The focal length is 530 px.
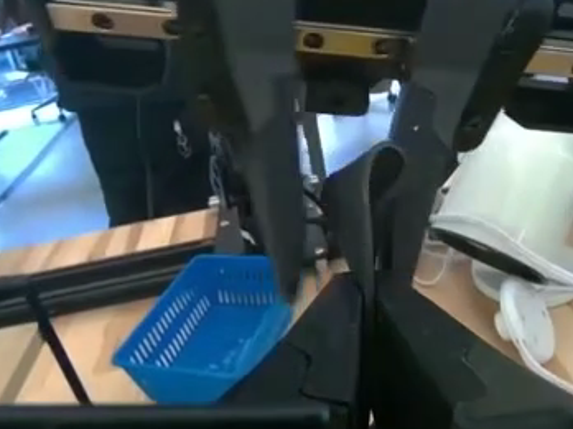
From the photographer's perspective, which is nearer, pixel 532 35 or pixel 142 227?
pixel 532 35

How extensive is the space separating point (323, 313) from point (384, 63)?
0.348 ft

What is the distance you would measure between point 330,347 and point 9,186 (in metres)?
3.902

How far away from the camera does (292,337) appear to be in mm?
76

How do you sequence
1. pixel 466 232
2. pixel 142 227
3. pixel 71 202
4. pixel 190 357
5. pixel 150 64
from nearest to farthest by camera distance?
pixel 150 64 < pixel 466 232 < pixel 190 357 < pixel 142 227 < pixel 71 202

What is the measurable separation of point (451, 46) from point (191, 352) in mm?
426

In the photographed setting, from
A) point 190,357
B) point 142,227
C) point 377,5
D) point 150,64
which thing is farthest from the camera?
point 142,227

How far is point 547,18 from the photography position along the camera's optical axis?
13.2 cm

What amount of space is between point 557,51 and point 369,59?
0.056 metres

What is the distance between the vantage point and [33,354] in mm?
321

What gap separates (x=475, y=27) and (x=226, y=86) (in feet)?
0.213

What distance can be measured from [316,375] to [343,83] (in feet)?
0.417

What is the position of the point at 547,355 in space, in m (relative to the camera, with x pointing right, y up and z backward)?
(0.199, -0.108, -0.395)

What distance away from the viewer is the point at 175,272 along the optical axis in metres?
0.615

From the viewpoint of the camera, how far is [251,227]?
0.605m

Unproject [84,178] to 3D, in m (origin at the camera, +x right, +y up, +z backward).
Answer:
(-1.255, 0.228, -3.407)

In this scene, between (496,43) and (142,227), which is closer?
(496,43)

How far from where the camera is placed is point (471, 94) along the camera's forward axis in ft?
0.482

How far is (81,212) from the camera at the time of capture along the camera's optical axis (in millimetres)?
2929

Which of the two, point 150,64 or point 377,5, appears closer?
point 377,5

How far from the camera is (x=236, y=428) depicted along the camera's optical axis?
35 mm

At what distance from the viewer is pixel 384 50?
159 mm

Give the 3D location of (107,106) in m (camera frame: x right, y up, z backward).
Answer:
(-0.386, 0.236, -1.176)
